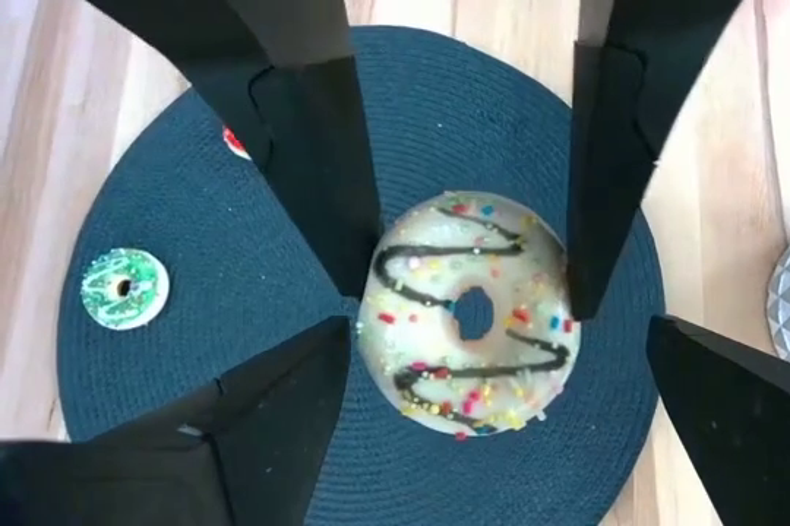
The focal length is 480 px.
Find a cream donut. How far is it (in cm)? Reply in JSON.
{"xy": [470, 241], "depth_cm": 9.3}
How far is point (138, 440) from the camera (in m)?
0.056
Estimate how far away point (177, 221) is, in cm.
31.2
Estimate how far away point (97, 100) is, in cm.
33.3
